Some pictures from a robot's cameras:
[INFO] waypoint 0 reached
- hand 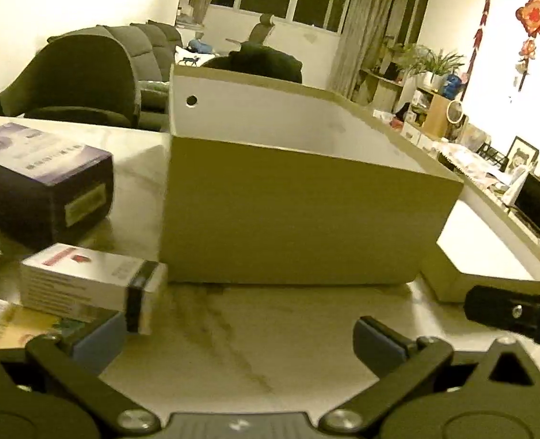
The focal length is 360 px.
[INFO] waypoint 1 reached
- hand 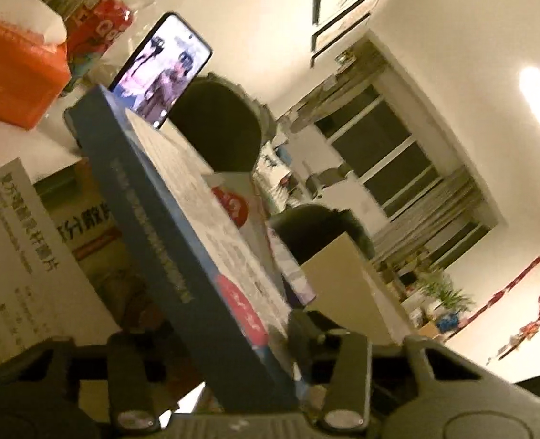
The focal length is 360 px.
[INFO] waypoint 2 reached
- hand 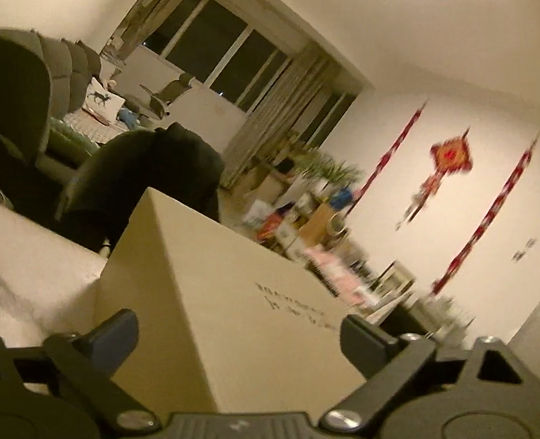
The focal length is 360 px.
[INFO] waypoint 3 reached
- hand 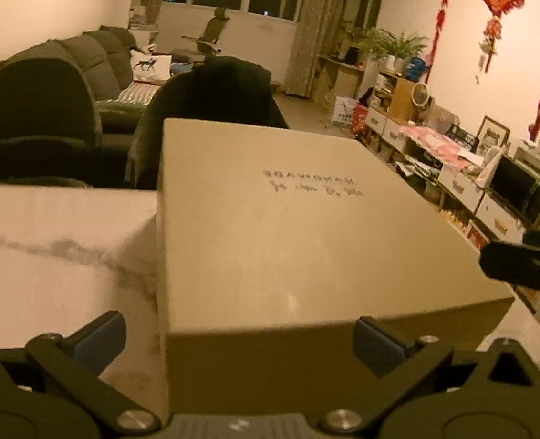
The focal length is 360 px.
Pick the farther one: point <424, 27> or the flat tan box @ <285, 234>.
point <424, 27>
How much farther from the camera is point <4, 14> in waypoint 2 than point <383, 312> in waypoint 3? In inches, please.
28.8 inches
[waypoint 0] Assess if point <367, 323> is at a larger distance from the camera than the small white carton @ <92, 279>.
nope
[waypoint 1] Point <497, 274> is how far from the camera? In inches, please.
128.0 inches
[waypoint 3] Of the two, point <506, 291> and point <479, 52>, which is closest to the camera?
point <506, 291>
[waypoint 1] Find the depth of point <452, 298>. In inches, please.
130.5 inches
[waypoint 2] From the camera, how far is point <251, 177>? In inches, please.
185.3 inches
